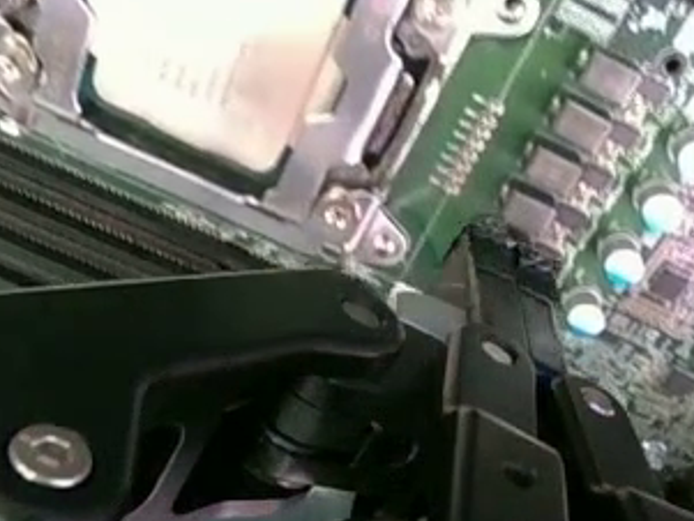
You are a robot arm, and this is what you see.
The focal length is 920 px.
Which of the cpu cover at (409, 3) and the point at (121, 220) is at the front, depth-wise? the cpu cover at (409, 3)
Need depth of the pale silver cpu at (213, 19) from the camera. around 174 millimeters
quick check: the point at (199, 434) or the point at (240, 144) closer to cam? the point at (199, 434)
